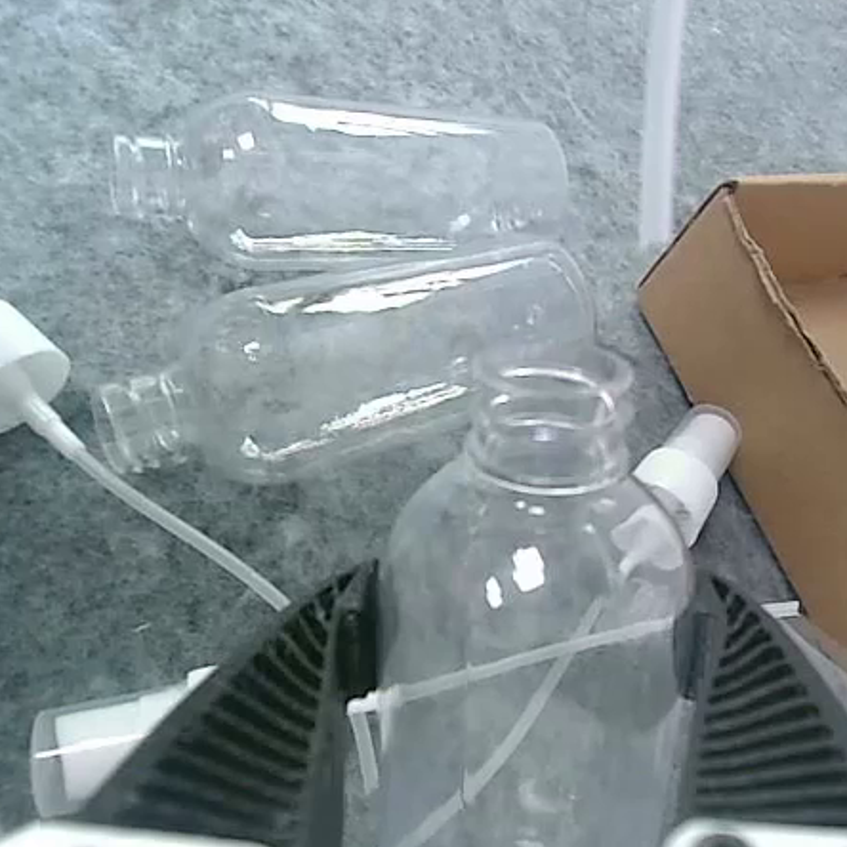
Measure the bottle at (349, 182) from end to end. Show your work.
True size ≈ 14.6 cm
Opposite edges: (113, 182), (567, 182)
Size in the image = 567 − 113 = 454 px
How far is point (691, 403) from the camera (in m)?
0.28
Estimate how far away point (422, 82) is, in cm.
29.9
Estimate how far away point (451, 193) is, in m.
0.28
